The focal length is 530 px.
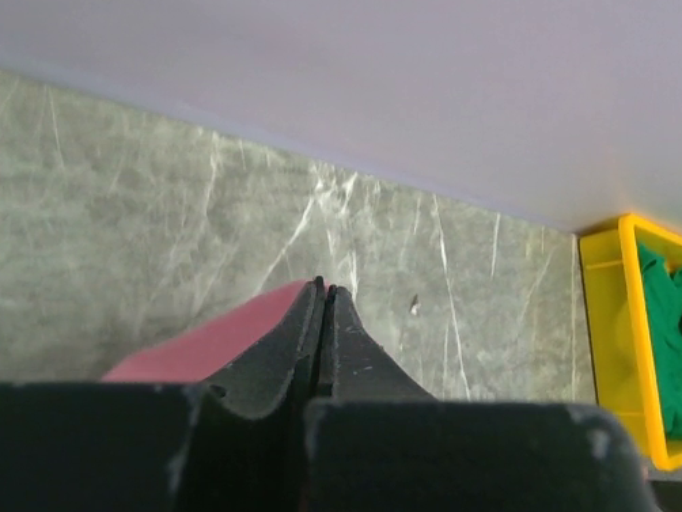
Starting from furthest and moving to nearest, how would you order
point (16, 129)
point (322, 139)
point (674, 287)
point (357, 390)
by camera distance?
1. point (674, 287)
2. point (322, 139)
3. point (16, 129)
4. point (357, 390)

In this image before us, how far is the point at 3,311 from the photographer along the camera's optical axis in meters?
0.218

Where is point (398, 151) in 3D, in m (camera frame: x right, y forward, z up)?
(0.039, 0.358, 0.071)

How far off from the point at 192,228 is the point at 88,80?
0.087 meters

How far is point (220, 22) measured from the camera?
217 millimetres

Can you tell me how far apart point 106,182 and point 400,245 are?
20.5 cm

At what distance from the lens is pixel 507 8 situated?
210mm

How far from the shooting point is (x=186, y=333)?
0.267m

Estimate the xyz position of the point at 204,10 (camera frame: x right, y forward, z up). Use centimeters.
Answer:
(-5.5, 20.9, 9.9)

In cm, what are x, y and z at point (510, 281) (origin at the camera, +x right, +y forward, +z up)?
(15.2, 47.6, -2.3)

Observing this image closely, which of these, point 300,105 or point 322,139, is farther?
point 322,139

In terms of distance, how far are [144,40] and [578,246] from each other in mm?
504

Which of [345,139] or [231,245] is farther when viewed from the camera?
[345,139]

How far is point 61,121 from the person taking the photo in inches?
9.59

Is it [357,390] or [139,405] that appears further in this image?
[357,390]

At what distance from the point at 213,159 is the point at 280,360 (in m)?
0.223

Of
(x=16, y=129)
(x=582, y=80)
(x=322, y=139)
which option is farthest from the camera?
(x=322, y=139)

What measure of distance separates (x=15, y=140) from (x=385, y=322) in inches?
9.34

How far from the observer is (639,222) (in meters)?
0.545

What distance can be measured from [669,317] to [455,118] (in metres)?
0.559

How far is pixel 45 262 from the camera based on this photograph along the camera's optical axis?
0.757 ft

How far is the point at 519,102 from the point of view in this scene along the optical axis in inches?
11.42

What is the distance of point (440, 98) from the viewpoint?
0.936ft
